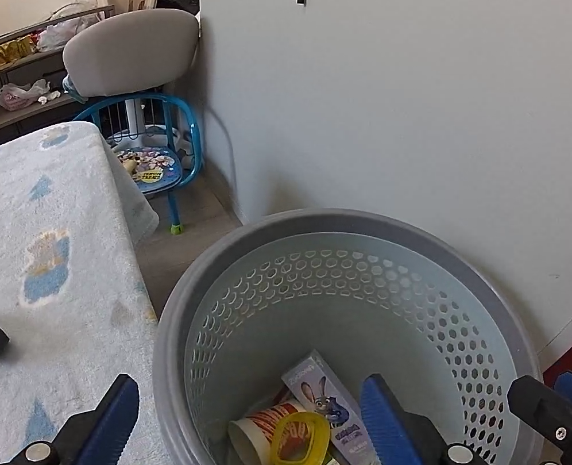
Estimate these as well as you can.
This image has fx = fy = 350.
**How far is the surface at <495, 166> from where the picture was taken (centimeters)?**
about 29.6 centimeters

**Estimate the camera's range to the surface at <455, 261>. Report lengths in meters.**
about 0.273 meters

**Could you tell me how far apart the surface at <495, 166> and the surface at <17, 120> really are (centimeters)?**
about 133.1 centimeters

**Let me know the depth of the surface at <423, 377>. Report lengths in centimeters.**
about 31.1 centimeters

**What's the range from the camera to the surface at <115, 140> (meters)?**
about 1.038 meters

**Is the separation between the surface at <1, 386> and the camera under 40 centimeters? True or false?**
true

